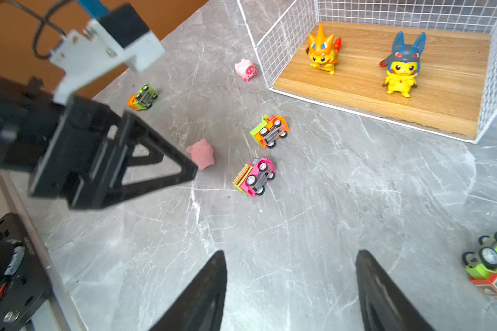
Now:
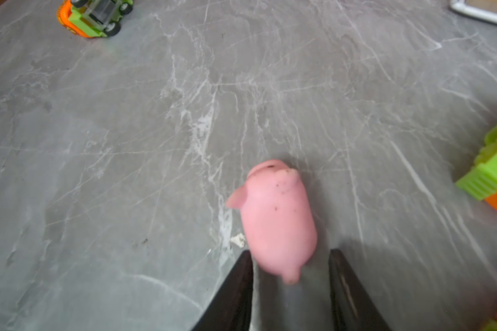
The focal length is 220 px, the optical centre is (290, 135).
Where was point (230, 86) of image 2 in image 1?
[194, 122]
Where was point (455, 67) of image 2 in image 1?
[267, 109]
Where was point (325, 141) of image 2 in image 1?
[223, 136]
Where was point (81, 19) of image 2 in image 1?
[138, 103]
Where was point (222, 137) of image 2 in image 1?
[190, 139]
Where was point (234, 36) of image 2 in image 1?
[198, 104]
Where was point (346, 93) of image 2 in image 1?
[233, 120]
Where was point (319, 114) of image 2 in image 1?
[223, 128]
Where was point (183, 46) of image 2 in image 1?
[178, 110]
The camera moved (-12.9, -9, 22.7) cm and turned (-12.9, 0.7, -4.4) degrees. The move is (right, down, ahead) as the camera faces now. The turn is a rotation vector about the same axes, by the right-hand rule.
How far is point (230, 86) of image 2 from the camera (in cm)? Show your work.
Match in image 1: (194, 122)
Lens distortion: small
Corrected for the turn = (194, 122) rotated by (12.9, -0.7, 4.4) degrees = (190, 63)
Shift in x = 190 − 230 = -40 px
Pixels from centre = 190 − 290 = -100 px
Depth = (focal length × move right − pixels from centre × move ahead) / shift = (220 × (-12.9) − (-100) × 22.7) / (-40) = (-2838 − (-2270)) / (-40) = -568 / (-40) = 14.2 cm
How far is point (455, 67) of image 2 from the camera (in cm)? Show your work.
Match in image 1: (267, 109)
Lens distortion: small
Corrected for the turn = (267, 109) rotated by (12.9, -0.7, 4.4) degrees = (267, 55)
Shift in x = 267 − 455 = -188 px
Pixels from centre = 267 − 290 = -23 px
Depth = (focal length × move right − pixels from centre × move ahead) / shift = (220 × (-12.9) − (-23) × 22.7) / (-188) = (-2838 − (-522.1)) / (-188) = -2315.9 / (-188) = 12.3 cm
